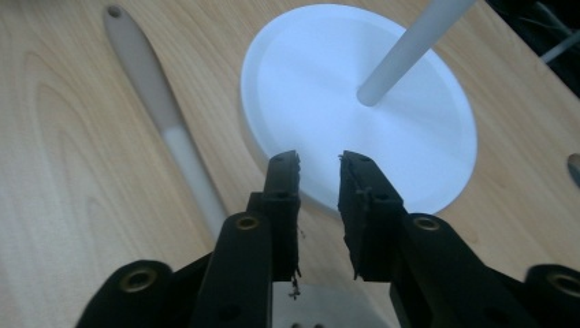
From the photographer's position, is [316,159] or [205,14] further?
[205,14]

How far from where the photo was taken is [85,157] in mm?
185

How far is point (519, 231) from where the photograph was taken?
0.244 metres

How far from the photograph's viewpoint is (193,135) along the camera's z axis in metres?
0.208

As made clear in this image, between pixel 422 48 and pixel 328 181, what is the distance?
10.7 centimetres

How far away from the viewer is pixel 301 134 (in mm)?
219

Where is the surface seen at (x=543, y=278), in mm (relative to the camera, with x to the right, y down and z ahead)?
(49, 22, 57)

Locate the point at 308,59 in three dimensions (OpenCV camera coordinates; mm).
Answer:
(16, -88, 249)

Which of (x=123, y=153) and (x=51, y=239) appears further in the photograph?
(x=123, y=153)

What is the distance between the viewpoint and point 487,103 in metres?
0.298

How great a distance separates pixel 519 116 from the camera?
302mm

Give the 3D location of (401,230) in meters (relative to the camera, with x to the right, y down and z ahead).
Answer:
(0.027, 0.016, 0.072)

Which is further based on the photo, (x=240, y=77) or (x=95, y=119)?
(x=240, y=77)

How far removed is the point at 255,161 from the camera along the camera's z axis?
21.2 cm

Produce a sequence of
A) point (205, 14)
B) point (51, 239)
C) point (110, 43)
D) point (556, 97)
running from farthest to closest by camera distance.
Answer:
point (556, 97), point (205, 14), point (110, 43), point (51, 239)

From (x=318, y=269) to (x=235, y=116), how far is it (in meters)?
0.123

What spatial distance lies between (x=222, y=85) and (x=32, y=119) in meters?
0.123

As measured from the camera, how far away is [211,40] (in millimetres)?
245

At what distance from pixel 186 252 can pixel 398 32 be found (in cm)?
27.0

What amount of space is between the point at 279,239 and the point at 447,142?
0.726ft

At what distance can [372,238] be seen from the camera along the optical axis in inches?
3.05

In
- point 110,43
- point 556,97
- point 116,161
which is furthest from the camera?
point 556,97

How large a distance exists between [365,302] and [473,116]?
20.9 cm
